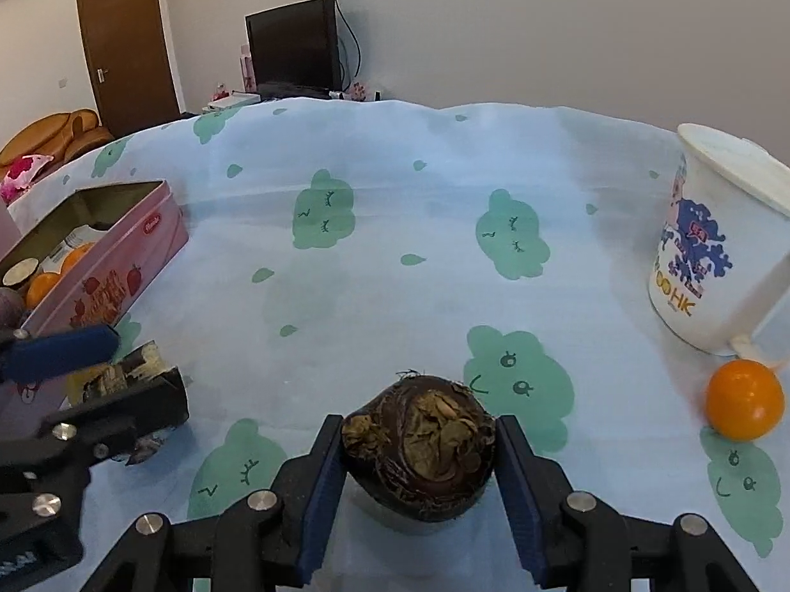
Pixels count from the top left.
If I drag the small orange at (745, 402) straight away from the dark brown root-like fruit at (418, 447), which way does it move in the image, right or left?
Right.

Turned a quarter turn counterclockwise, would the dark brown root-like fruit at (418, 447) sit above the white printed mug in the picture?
No.

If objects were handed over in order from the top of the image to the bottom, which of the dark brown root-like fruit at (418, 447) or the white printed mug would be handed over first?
The white printed mug.

